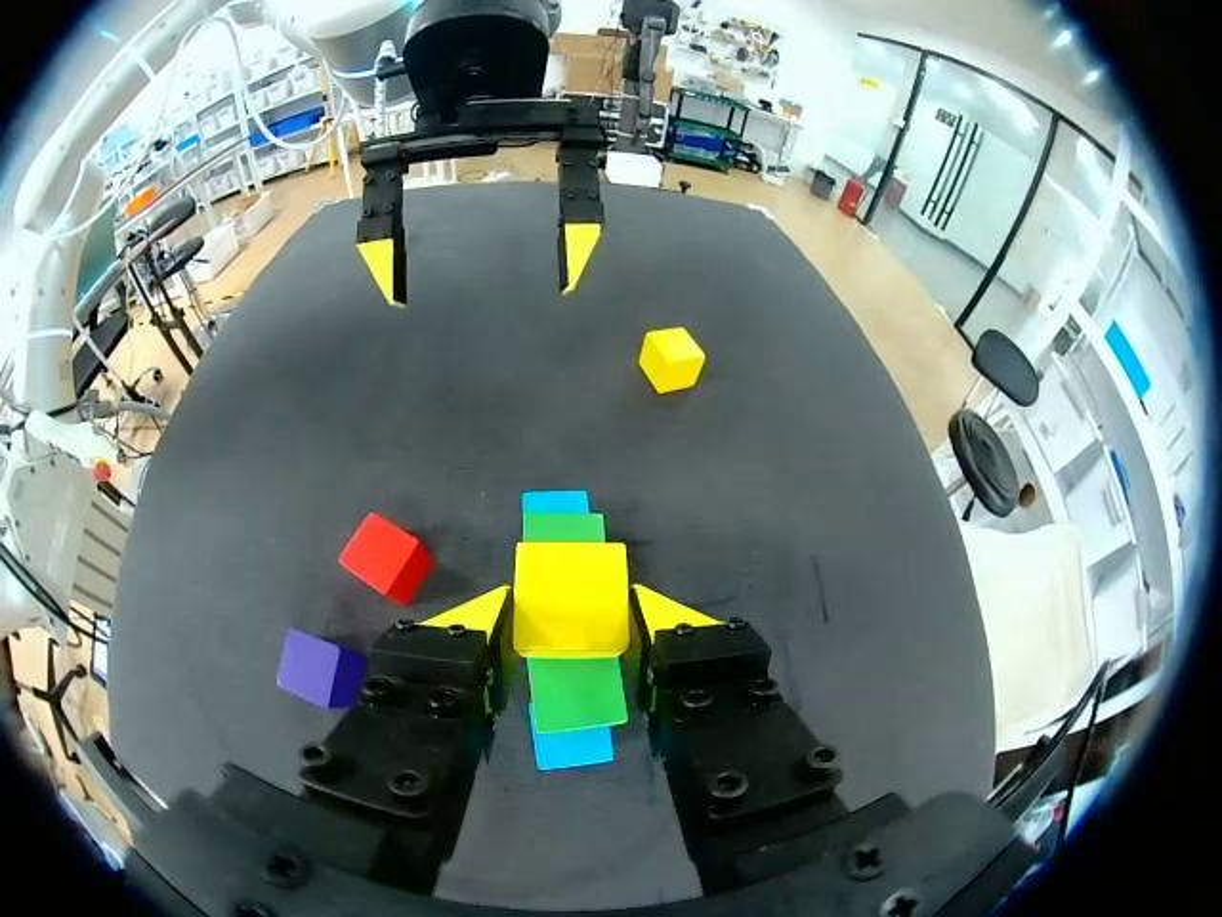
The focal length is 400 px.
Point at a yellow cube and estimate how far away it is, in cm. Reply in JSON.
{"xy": [673, 358], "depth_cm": 24.5}
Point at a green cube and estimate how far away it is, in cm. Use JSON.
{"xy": [575, 692], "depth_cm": 11.3}
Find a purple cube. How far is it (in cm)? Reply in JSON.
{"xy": [325, 673], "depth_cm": 12.4}
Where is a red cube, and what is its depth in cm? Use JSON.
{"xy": [384, 554], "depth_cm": 15.9}
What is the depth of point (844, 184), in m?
3.193
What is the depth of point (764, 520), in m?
0.220
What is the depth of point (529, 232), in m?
0.378
